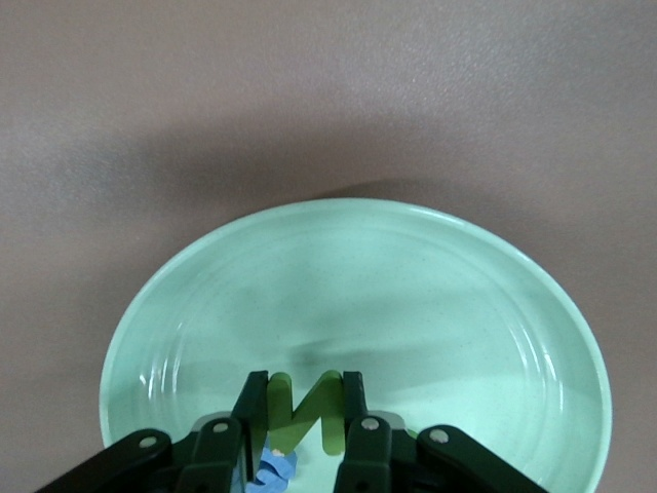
pixel <575, 192> further from lens than pixel <67, 285>
Return a boolean.
False
Camera-to-pixel <413, 424> range in m?
Roughly 0.176 m.
Let me know whether pixel <525, 185> is farther from the camera than 0.19 m. Return a boolean.
False
How far apart are pixel <306, 412> and pixel <67, 285> in real space, point to point in m?
Roughly 0.117 m.
Range to pixel <474, 130> in m?
Roughly 0.143 m.
